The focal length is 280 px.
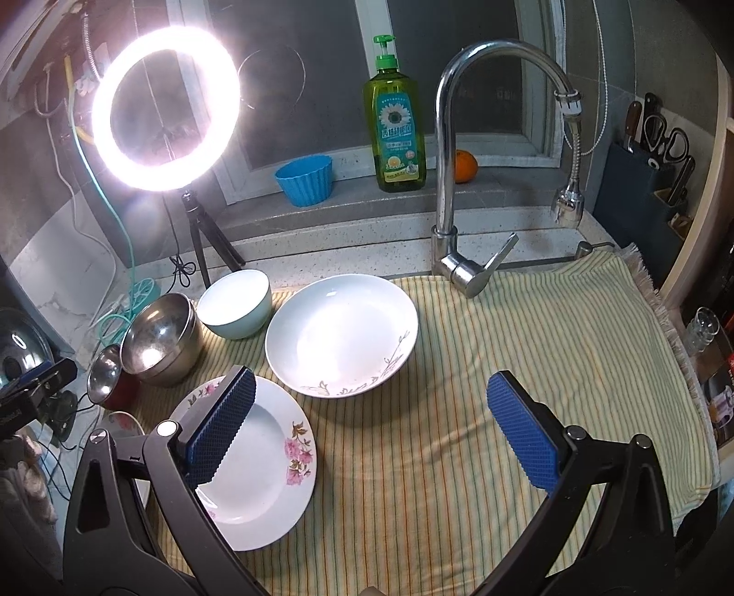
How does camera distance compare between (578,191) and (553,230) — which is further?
(553,230)

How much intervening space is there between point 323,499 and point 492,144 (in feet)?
2.243

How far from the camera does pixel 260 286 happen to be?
35.4 centimetres

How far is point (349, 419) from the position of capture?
27.2 cm

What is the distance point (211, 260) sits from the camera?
0.557 metres

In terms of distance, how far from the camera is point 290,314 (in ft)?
1.190

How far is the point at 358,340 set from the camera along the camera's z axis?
339 mm

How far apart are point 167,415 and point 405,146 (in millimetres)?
541

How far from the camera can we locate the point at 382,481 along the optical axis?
0.737 feet

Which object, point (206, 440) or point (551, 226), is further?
point (551, 226)

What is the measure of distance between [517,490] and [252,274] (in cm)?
41.2

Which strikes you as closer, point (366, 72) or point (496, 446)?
point (496, 446)

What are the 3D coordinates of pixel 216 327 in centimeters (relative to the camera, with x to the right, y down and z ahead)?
(-18.9, 4.0, 31.3)

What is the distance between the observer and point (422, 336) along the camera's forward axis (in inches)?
13.02

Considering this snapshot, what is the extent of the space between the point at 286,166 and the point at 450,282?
391 mm

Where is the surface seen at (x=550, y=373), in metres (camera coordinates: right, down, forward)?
(0.200, 0.088, 0.263)

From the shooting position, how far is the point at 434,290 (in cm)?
37.5

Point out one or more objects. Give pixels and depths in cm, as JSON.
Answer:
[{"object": "soap bottle", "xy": [394, 124], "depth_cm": 39.2}, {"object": "striped cloth", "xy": [528, 339], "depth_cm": 29.9}, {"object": "white dish", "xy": [341, 332], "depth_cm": 35.2}, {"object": "tap", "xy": [447, 184], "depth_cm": 30.5}]
